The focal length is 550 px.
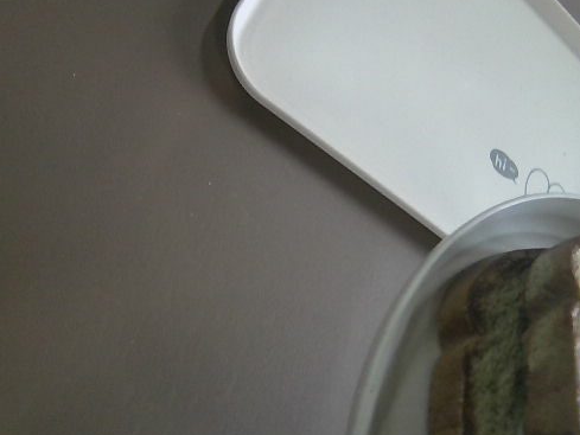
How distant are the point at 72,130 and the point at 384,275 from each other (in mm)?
180

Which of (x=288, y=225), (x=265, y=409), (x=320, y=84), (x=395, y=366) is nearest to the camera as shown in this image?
(x=395, y=366)

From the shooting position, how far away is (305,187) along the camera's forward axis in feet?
0.980

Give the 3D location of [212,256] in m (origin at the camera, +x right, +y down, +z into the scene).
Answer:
(-0.037, 0.019, 0.269)

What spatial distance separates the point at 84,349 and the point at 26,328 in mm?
24

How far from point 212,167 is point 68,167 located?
2.63 inches

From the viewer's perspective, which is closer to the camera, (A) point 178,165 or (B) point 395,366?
(B) point 395,366

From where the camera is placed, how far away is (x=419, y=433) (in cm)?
17.5

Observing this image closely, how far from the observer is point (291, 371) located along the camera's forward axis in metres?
0.279

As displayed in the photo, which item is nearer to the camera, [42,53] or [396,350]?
[396,350]

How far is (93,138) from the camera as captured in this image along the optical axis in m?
0.251

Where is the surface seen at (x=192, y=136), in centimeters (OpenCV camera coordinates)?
(-4.8, -4.0, 27.3)

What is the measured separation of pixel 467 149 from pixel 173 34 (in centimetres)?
19.9

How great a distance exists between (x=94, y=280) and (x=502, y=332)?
16.8cm

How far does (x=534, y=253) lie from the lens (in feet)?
0.570

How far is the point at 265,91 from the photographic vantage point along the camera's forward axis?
29.4cm

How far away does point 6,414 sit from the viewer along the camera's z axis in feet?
0.722

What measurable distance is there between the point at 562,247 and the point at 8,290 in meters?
0.206

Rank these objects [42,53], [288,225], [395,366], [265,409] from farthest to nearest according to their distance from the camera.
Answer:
[288,225]
[265,409]
[42,53]
[395,366]

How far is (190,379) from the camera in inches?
10.04

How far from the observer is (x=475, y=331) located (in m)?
0.166

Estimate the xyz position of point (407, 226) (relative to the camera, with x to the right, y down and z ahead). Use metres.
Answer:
(0.070, 0.006, 0.327)

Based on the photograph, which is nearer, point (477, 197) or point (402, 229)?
point (402, 229)
